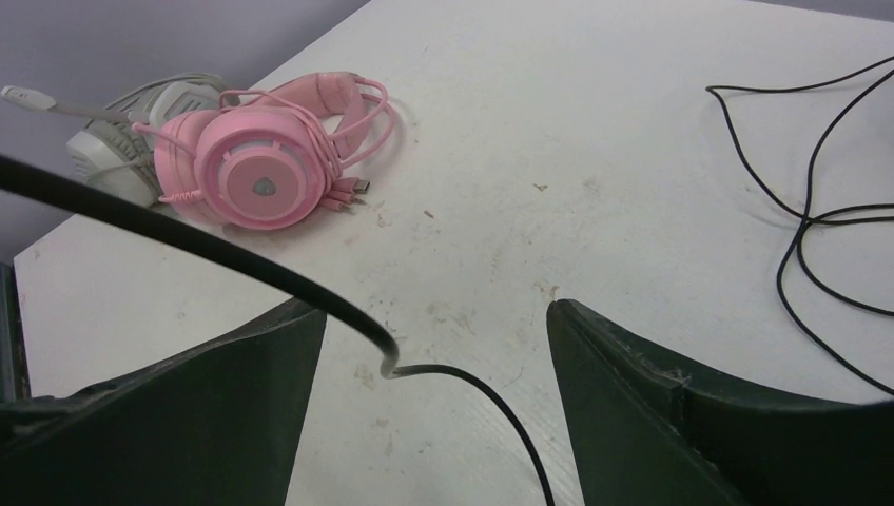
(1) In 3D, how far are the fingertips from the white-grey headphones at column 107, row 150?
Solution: Roughly 43.1 cm.
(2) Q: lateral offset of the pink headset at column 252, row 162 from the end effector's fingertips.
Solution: Left 14.3 cm.
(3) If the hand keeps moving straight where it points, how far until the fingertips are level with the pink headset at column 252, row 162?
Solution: Roughly 19.6 cm.
